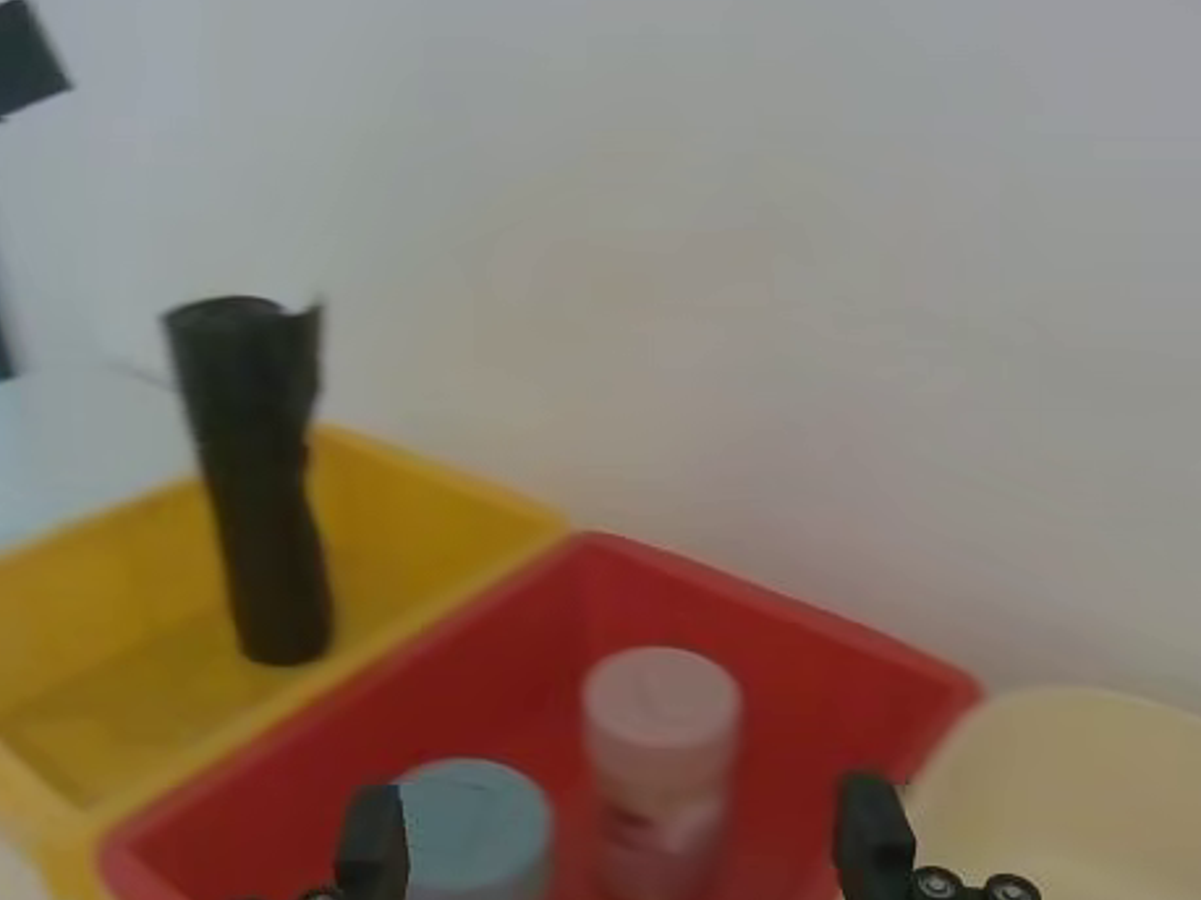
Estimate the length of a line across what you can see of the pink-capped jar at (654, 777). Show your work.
Actual size ≈ 4.2 cm
Edge pixels: (595, 777), (731, 777)
Size in pixels = 731 - 595 = 136 px
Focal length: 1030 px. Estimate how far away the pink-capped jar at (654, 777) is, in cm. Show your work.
Depth = focal length * actual size / size in pixels = 1030 * 4.2 / 136 = 31.8 cm
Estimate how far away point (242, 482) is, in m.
0.411
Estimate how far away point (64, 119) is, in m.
0.676
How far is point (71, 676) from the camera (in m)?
0.462
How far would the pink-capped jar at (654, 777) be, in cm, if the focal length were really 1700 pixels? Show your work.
Depth = focal length * actual size / size in pixels = 1700 * 4.2 / 136 = 52.5 cm
